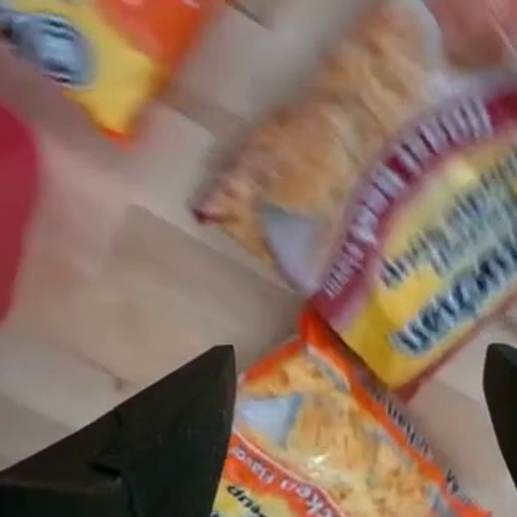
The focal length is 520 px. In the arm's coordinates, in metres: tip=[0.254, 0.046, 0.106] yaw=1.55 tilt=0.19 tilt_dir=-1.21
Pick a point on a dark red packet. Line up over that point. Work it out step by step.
Dark red packet: at (503, 208)
Going straight down, the gripper lands at: (396, 242)
Error right in the picture ≈ 0.035 m
Error up in the picture ≈ 0.014 m
Picture right, in the arm's axes = (cos(yaw), sin(yaw)) = (cos(1.55), sin(1.55)) = (0.021, 1.000)
Picture up, in the arm's axes = (-sin(yaw), cos(yaw)) = (-1.000, 0.021)
Move = error right × picture right + error up × picture up = 0.035 × (0.021, 1.000) + 0.014 × (-1.000, 0.021) = (-0.013, 0.035) m
New position = tip + move = (0.254, 0.046) + (-0.013, 0.035) = (0.241, 0.081) m
Length of the move = √((-0.013)² + 0.035²) = 0.037 m
Lined up to begin with (within 0.02 m)? 0.037 ≥ 0.02, so no
